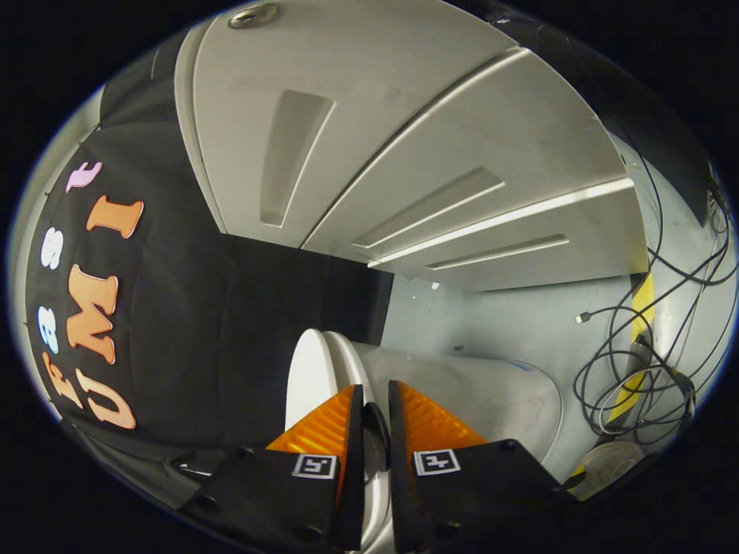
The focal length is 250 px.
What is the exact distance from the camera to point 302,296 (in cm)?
101.3

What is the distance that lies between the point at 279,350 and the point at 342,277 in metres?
0.46

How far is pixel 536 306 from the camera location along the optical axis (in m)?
0.32

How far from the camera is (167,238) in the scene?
727 mm

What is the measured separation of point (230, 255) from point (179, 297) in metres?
0.28

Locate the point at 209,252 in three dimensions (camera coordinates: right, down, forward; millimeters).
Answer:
(-605, -112, 818)

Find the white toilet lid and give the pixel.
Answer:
[309,373]

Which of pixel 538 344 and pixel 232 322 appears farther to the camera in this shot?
pixel 232 322

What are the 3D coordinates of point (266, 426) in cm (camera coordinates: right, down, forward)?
(-53.7, 87.5, 100.0)

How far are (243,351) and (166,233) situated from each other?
2.069 feet

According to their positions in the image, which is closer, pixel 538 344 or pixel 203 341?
pixel 538 344

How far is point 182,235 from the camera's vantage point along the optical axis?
75.9 cm

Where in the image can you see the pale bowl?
[490, 396]

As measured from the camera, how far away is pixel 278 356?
98.2cm

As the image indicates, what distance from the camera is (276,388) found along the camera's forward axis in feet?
3.27

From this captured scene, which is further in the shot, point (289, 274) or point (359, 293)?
point (359, 293)

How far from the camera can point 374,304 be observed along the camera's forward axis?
3.923 feet

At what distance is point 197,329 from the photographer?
80.4 cm

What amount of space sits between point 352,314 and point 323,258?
323 mm
